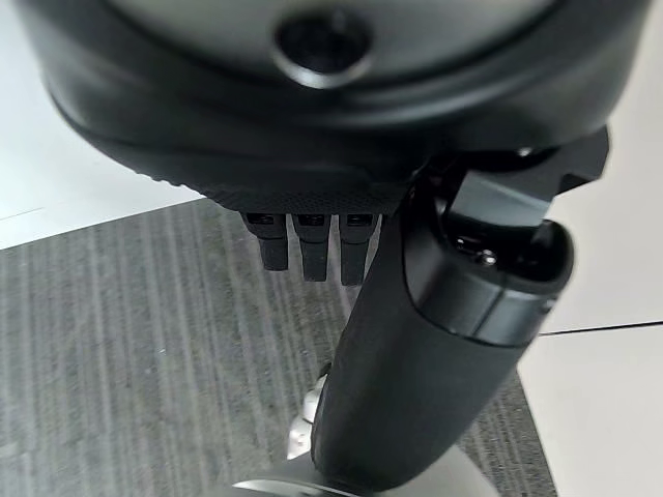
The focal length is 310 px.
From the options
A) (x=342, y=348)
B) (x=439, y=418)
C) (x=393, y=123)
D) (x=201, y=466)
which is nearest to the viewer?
(x=393, y=123)

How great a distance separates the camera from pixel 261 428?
21.08 inches

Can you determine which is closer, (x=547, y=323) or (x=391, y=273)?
(x=391, y=273)

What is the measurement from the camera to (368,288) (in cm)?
7.7

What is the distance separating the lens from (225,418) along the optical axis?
0.541 m

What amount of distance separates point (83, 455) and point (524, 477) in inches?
29.51

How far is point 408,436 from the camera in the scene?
0.080 metres

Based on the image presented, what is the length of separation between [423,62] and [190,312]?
62.7cm

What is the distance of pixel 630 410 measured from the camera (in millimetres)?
322

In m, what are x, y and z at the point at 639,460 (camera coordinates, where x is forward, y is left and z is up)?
(0.320, -0.306, -0.208)

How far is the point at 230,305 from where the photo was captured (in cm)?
58.0

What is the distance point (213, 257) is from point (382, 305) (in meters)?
0.593

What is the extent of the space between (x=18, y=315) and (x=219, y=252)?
0.405 meters

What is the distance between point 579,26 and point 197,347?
0.634 meters

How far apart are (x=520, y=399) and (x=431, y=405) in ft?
1.886

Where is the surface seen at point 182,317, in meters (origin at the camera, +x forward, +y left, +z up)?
(0.580, 0.299, -0.104)

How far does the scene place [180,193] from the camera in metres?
0.611

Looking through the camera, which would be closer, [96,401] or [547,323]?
[547,323]

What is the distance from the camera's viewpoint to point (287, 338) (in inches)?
22.20

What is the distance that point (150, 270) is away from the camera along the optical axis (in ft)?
1.974

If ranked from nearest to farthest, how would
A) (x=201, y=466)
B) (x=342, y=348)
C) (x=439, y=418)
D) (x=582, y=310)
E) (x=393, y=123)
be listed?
(x=393, y=123)
(x=439, y=418)
(x=342, y=348)
(x=582, y=310)
(x=201, y=466)

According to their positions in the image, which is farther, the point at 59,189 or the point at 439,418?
the point at 59,189

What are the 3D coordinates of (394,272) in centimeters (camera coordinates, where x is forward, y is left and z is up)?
(6.6, -1.0, -0.3)
